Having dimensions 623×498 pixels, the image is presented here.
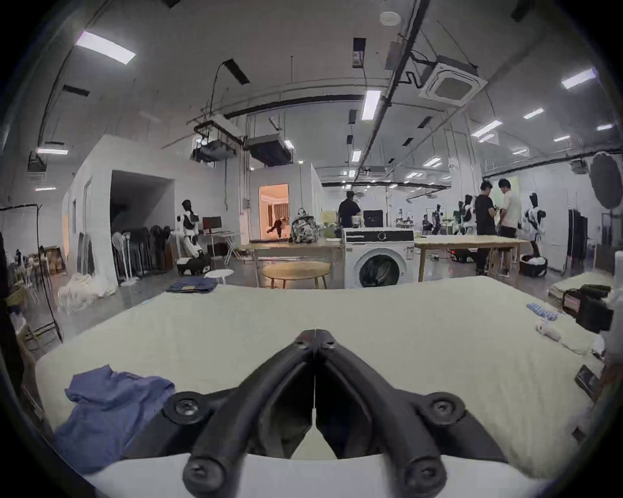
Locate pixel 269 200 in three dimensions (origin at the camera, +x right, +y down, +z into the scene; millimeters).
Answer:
(-1686, -1941, 7029)

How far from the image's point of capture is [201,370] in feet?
1.142

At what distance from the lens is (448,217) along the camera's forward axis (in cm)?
539.8

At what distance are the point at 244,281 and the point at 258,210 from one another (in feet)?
13.828

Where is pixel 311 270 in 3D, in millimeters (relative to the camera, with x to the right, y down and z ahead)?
(2, 215, 1871)

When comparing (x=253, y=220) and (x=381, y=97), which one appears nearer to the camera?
(x=381, y=97)

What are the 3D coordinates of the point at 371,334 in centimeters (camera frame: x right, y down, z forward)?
(19.2, 27.3, 53.3)

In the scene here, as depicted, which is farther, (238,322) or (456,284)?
(456,284)

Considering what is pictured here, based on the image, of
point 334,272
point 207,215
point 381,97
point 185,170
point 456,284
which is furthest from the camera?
point 207,215

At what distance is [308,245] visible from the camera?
161.1cm

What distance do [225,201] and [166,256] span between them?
113.69 inches

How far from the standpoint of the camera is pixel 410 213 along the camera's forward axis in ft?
23.545

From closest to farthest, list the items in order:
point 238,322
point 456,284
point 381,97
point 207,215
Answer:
point 238,322
point 456,284
point 381,97
point 207,215

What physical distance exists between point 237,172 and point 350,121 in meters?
4.950

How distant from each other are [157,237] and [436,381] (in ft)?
17.292

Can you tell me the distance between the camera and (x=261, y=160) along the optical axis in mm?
5555

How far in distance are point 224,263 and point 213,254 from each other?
1.017m

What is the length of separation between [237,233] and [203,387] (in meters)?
5.946

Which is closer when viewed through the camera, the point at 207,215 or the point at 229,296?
the point at 229,296

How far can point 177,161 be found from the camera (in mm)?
3877

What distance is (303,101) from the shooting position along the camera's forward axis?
3267 mm

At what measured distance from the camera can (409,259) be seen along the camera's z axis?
1403 mm

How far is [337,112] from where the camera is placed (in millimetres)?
5646
